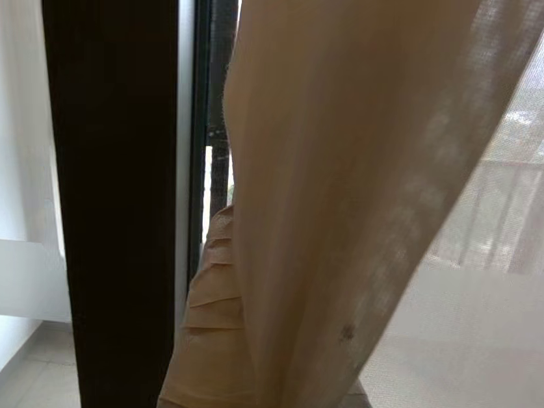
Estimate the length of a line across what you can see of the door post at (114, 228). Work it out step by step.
Real size ≈ 8.1 cm
Edge pixels: (64, 228), (174, 228)
Size in pixels = 174 − 64 = 110 px
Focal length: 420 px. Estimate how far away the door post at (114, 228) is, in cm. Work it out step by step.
Distance = focal length × real size / size in pixels = 420 × 8.1 / 110 = 30.9 cm
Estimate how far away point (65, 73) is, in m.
0.270
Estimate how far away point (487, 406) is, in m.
1.305
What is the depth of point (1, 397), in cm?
170.3
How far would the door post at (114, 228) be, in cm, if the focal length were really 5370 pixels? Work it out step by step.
Distance = focal length × real size / size in pixels = 5370 × 8.1 / 110 = 395.4 cm
